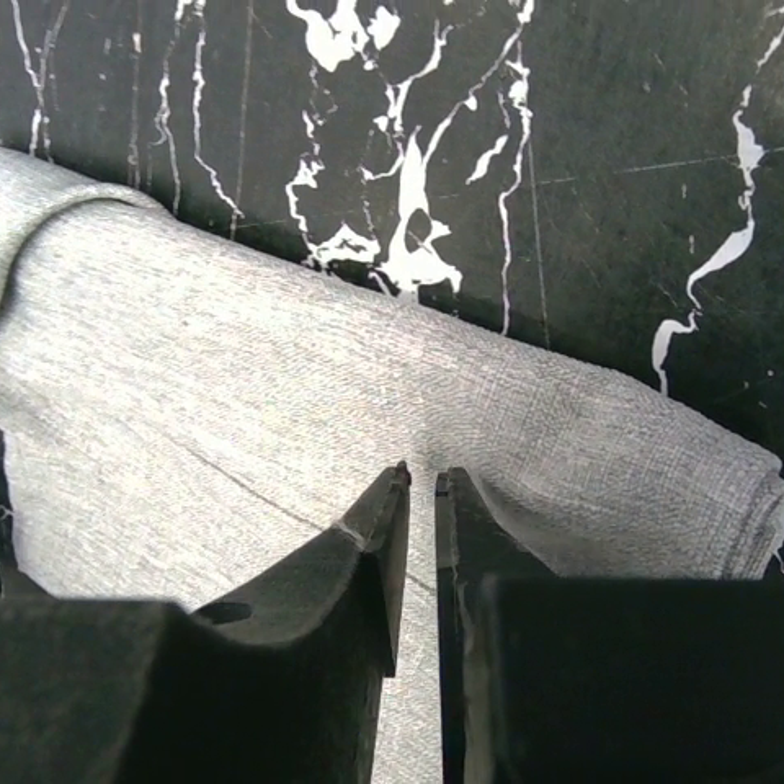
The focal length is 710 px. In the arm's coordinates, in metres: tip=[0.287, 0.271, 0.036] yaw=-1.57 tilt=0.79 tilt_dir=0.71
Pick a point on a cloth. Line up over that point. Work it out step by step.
Cloth: at (204, 384)
Where the gripper would land: (433, 472)
Gap right in the picture ≈ -0.072 m
Gap up in the picture ≈ 0.010 m
Picture right, in the arm's axes = (cos(yaw), sin(yaw)) = (cos(-1.57), sin(-1.57)) = (0.001, -1.000)
Picture up, in the arm's axes = (-sin(yaw), cos(yaw)) = (1.000, 0.001)
Move = gap right × picture right + gap up × picture up = -0.072 × (0.001, -1.000) + 0.010 × (1.000, 0.001) = (0.010, 0.072) m
Target = tip + move = (0.287, 0.271) + (0.010, 0.072) = (0.297, 0.343) m
Distance to move = √(0.010² + 0.072²) = 0.073 m
Lined up to begin with (within 0.02 m)? 0.073 ≥ 0.02, so no
